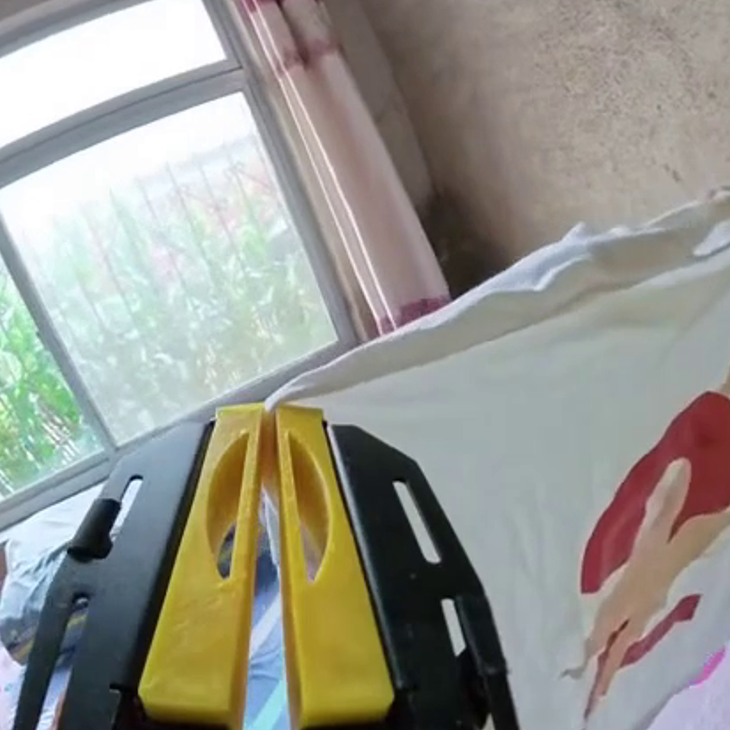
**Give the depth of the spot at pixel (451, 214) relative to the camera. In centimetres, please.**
252.4 cm

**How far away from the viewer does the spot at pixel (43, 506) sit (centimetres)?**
209.2 cm

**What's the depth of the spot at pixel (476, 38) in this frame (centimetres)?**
180.0 cm

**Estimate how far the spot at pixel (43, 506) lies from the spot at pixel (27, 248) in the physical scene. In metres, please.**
1.293 m

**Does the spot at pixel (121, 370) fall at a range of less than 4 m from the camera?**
yes

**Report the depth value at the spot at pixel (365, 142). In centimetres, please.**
215.4 cm

